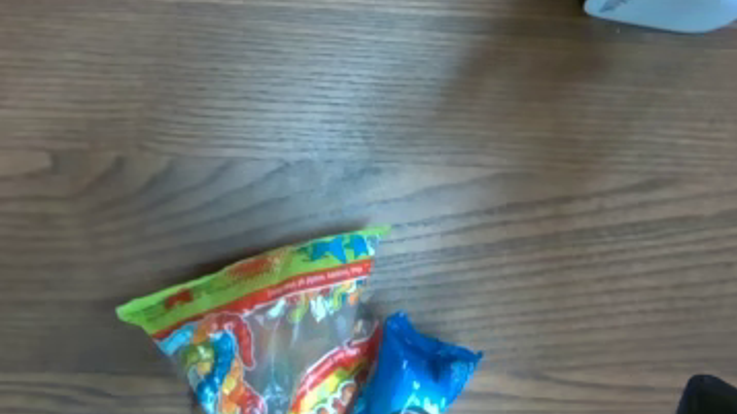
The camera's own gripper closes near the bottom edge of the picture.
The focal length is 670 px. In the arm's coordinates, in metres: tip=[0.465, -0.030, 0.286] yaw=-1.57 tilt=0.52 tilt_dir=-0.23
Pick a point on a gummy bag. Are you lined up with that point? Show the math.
Gummy bag: at (264, 334)
Going straight down, the gripper lands at: (248, 264)
Gap right in the image ≈ 0.008 m
Gap up in the image ≈ -0.034 m
Image right, in the arm's axes = (cos(yaw), sin(yaw)) = (cos(-1.57), sin(-1.57)) = (0.001, -1.000)
Image up, in the arm's axes = (-sin(yaw), cos(yaw)) = (1.000, 0.001)
Move = gap right * image right + gap up * image up = 0.008 * (0.001, -1.000) + (-0.034) * (1.000, 0.001) = (-0.034, -0.008) m
New position = tip + move = (0.465, -0.030) + (-0.034, -0.008) = (0.431, -0.038) m
Length of the move = sqrt((-0.034)^2 + (-0.008)^2) = 0.035 m
Lined up (within 0.02 m)? 0.035 >= 0.02, so no
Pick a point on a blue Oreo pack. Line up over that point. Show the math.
Blue Oreo pack: at (425, 367)
Going straight down, the gripper lands at: (248, 264)
Gap right in the image ≈ 0.090 m
Gap up in the image ≈ -0.052 m
Image right, in the arm's axes = (cos(yaw), sin(yaw)) = (cos(-1.57), sin(-1.57)) = (0.001, -1.000)
Image up, in the arm's axes = (-sin(yaw), cos(yaw)) = (1.000, 0.001)
Move = gap right * image right + gap up * image up = 0.090 * (0.001, -1.000) + (-0.052) * (1.000, 0.001) = (-0.052, -0.090) m
New position = tip + move = (0.465, -0.030) + (-0.052, -0.090) = (0.413, -0.120) m
Length of the move = sqrt((-0.052)^2 + (-0.090)^2) = 0.104 m
Lined up before the move (within 0.02 m)? 0.104 >= 0.02, so no
